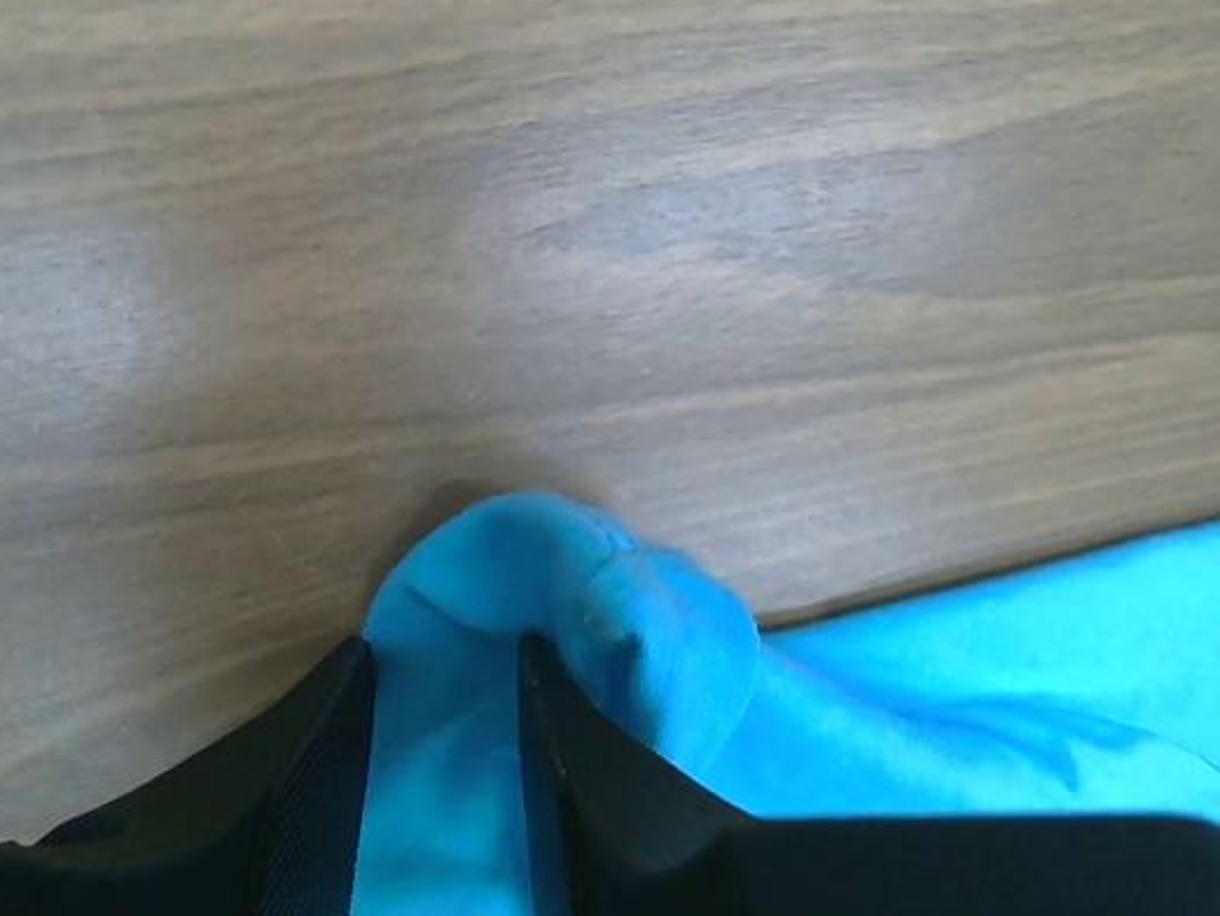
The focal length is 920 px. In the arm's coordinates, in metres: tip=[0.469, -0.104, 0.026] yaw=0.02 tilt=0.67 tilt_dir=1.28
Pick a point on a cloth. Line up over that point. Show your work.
Cloth: pixel (1057, 688)
Spot straight below the gripper: (436, 652)
Error right in the picture ≈ 0.127 m
Error up in the picture ≈ -0.020 m
Picture right, in the arm's axes = (cos(yaw), sin(yaw)) = (cos(0.02), sin(0.02)) = (1.000, 0.020)
Picture up, in the arm's axes = (-sin(yaw), cos(yaw)) = (-0.020, 1.000)
Move = error right × picture right + error up × picture up = 0.127 × (1.000, 0.020) + (-0.020) × (-0.020, 1.000) = (0.127, -0.017) m
New position = tip + move = (0.469, -0.104) + (0.127, -0.017) = (0.596, -0.121) m
Distance to move = √(0.127² + (-0.017)²) = 0.128 m
Lined up to begin with (within 0.02 m)? 0.128 ≥ 0.02, so no
